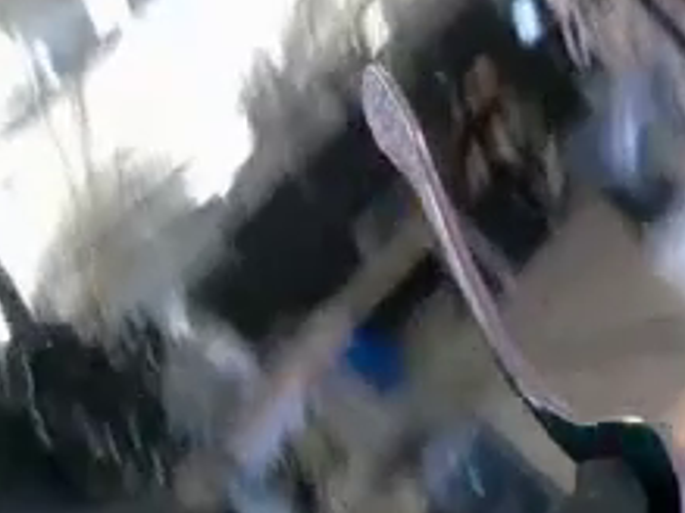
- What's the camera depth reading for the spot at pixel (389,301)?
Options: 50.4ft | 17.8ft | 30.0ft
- 17.8ft
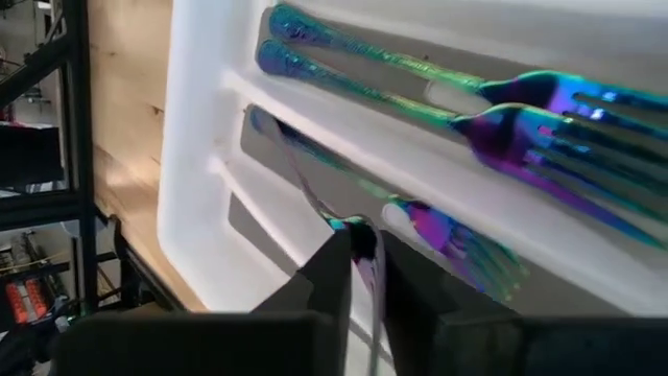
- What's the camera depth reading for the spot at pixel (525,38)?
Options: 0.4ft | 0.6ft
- 0.4ft
